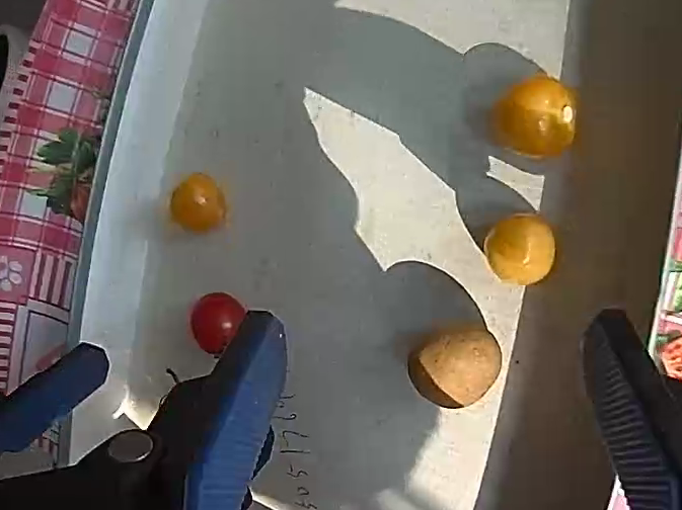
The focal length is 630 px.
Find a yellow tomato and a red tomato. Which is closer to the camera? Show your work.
Yellow tomato: at (518, 245), depth ≈ 16.2 cm
Red tomato: at (214, 318), depth ≈ 20.1 cm
Depths: 16.2 < 20.1
Answer: yellow tomato
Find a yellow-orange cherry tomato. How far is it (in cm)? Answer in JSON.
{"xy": [197, 203], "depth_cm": 21.6}
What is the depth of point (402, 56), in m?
0.21
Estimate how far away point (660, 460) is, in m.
0.07
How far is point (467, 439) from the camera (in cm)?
17.3
